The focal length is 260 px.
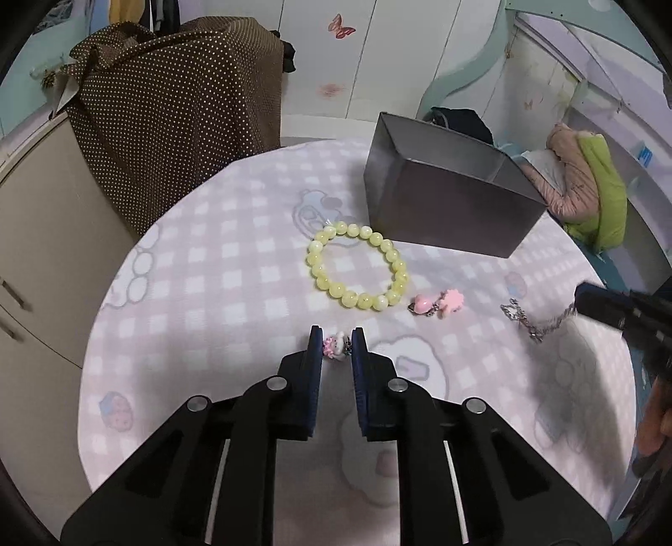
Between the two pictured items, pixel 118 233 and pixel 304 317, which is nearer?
pixel 304 317

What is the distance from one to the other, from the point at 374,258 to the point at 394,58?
1.269 meters

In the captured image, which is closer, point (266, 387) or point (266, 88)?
point (266, 387)

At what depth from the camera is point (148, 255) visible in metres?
0.147

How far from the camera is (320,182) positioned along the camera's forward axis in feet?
0.729

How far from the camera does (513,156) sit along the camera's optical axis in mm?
1164

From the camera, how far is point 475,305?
0.545 feet

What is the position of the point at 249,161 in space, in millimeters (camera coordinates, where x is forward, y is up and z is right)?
(227, 107, -86)

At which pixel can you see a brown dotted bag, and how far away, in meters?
(177, 105), 0.377 meters

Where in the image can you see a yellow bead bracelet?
(357, 265)

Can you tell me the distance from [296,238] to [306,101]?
1.206m

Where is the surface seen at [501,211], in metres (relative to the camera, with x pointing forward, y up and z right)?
(0.162, 0.045, 0.124)

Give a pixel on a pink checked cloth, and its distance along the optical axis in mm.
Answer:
[210, 273], 148 mm

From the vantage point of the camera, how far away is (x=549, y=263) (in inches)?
8.59

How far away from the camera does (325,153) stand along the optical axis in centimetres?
25.6

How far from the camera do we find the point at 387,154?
0.161 m

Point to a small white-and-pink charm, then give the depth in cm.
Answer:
[337, 345], 13.0 cm

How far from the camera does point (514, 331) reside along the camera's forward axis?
0.157m

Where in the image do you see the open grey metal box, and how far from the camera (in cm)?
[450, 202], 16.0 cm

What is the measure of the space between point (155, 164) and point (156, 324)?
0.575 m

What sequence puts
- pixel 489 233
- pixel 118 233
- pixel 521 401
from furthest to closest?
pixel 118 233 > pixel 489 233 > pixel 521 401
